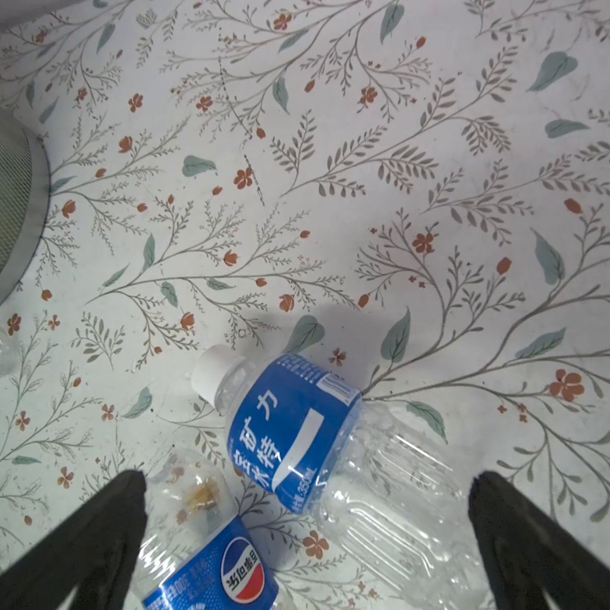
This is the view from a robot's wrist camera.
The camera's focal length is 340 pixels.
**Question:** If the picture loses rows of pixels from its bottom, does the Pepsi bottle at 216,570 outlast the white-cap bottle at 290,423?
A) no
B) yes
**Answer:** A)

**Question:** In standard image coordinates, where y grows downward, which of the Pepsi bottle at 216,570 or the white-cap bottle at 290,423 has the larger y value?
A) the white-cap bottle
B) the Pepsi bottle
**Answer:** B)

